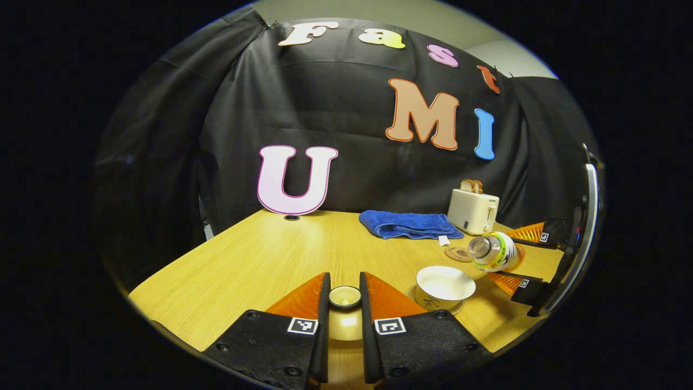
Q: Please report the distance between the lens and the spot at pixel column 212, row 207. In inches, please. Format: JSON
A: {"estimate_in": 21.2}
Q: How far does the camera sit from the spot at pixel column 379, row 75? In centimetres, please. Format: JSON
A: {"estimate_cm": 51.3}
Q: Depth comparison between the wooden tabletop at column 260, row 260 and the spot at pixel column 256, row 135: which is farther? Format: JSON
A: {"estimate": "spot at pixel column 256, row 135"}
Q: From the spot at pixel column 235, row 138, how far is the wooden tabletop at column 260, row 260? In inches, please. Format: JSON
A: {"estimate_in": 20.6}
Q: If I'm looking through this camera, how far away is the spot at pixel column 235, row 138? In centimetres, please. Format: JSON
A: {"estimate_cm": 51.8}
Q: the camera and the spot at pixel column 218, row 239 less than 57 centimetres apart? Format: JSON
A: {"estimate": true}
